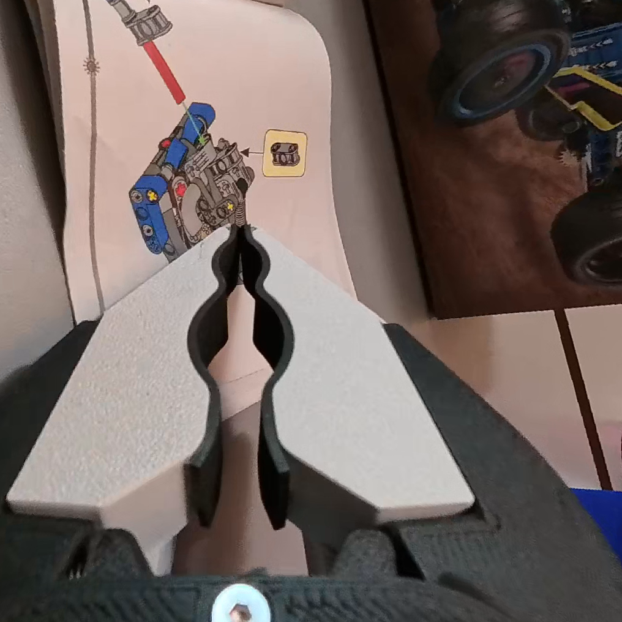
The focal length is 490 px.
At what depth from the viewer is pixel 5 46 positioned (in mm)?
105

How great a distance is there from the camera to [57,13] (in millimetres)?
100

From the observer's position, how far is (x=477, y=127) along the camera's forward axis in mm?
201

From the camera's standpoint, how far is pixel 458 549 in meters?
0.065

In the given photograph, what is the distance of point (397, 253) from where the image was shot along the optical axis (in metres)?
0.222

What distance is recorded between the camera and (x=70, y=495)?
63 mm

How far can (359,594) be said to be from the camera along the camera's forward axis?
5.5cm

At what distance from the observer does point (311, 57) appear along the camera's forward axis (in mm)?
169

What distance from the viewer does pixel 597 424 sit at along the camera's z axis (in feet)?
1.261
